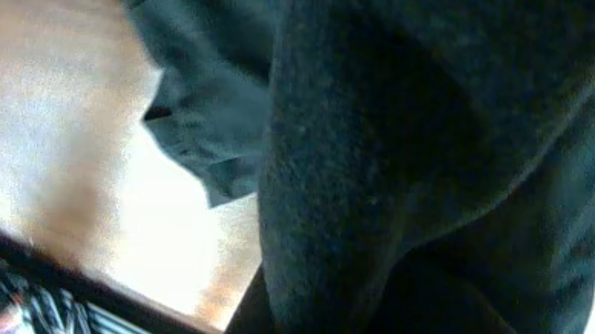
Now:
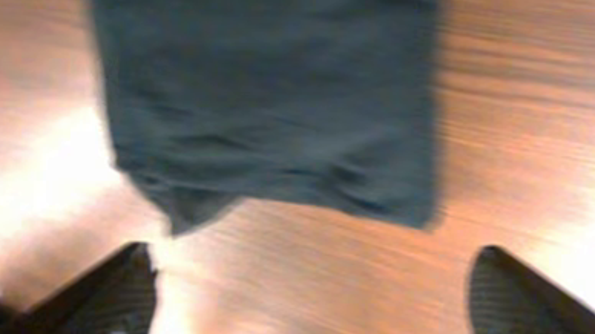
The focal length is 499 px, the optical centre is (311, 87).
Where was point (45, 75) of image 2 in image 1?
[43, 51]
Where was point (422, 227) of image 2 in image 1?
hidden
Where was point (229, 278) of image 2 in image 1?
[236, 237]
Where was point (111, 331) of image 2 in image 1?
on the gripper
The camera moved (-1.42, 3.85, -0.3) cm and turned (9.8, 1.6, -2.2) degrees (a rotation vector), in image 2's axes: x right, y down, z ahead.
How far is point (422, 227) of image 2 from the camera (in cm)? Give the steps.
In image 1: hidden, so can't triangulate
Estimated depth ≈ 27.7 cm
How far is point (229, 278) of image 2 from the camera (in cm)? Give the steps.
In image 1: (236, 237)
Lens distortion: small
Without the rotation = (236, 237) rotated by (-9.8, -1.6, 2.2) degrees = (208, 334)
Shift in y = 334 − 278 = 56 px
Pixels from centre = 334 − 87 = 247 px
Depth = (focal length × move down − pixels from centre × move ahead) ÷ shift = (499 × 3.85 − 247 × (-0.3)) ÷ 56 = (1921.15 − (-74.1)) ÷ 56 = 1995.25 ÷ 56 = 35.6 cm
